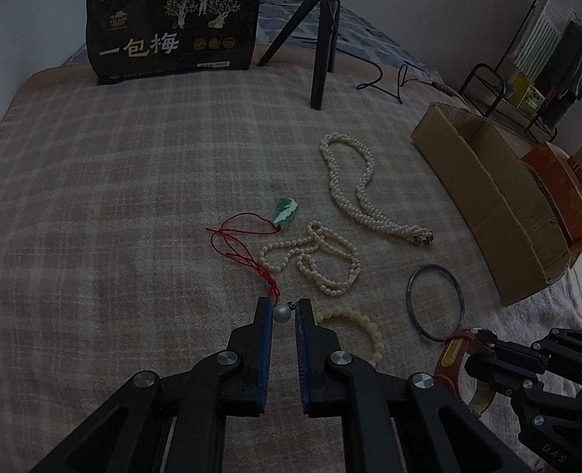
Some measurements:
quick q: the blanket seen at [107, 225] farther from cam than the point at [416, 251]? no
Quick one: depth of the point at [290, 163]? 24.1 centimetres
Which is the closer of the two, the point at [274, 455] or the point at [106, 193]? the point at [274, 455]
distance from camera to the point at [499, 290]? 22.2 centimetres
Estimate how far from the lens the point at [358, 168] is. 26.1 centimetres
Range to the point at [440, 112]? 25.3 centimetres
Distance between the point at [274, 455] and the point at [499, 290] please 26.8 centimetres
